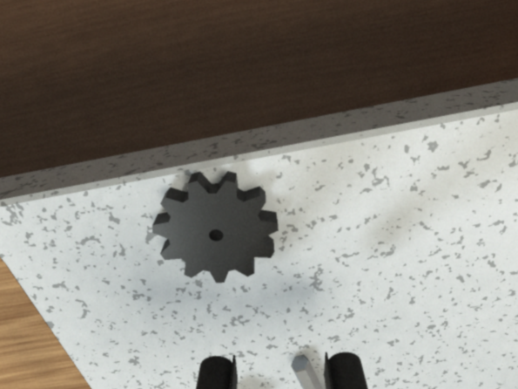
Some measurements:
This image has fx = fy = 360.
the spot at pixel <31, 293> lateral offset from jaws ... Left 11 cm
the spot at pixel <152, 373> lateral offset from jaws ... Left 6 cm
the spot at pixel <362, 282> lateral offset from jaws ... Right 4 cm
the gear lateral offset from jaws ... Left 2 cm
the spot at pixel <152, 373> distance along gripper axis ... 3 cm
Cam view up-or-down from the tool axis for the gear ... Up
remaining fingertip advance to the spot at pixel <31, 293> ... 3 cm
